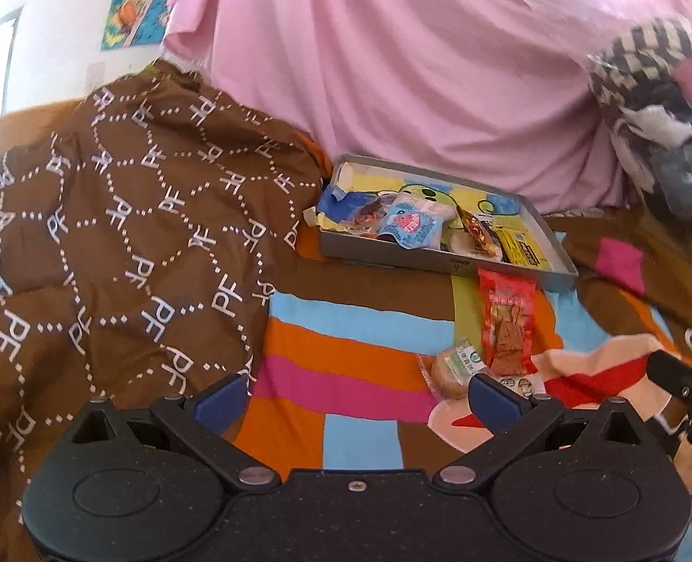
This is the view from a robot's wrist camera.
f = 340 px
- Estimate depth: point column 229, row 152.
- 39.8cm
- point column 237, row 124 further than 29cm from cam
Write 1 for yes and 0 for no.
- 1
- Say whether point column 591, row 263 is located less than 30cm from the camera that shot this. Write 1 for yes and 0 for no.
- 0
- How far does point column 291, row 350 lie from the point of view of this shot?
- 29.9cm
